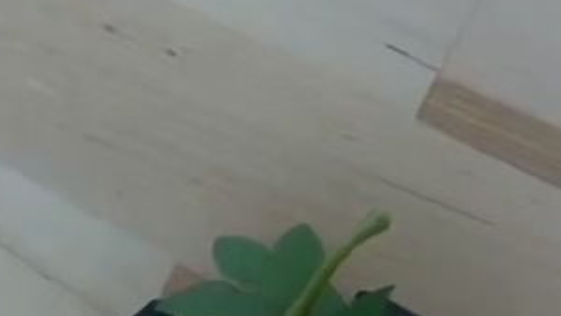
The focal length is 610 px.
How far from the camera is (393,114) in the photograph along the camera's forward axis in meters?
0.108

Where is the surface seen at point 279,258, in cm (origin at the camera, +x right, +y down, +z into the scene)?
(0.0, 1.7, 10.2)

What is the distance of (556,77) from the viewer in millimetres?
108

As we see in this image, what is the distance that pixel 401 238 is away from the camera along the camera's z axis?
107 millimetres

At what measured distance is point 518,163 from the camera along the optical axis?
107 millimetres

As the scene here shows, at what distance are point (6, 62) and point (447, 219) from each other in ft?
0.281

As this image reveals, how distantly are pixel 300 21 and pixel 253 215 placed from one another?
0.035 metres

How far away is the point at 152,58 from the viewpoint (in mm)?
111

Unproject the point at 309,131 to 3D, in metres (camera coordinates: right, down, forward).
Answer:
(0.005, -0.004, 0.109)

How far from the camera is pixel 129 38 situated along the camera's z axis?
111 mm

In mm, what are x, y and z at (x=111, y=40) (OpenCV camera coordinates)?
(-31, -22, 111)

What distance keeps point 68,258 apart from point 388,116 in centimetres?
6.4

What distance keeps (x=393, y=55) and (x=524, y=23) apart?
0.071 ft

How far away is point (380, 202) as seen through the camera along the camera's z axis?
4.24 inches

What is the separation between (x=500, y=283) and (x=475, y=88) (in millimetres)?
33

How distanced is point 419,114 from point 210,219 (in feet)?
0.133

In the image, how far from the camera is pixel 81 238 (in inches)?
4.32

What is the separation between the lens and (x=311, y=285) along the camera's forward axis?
0.094 m
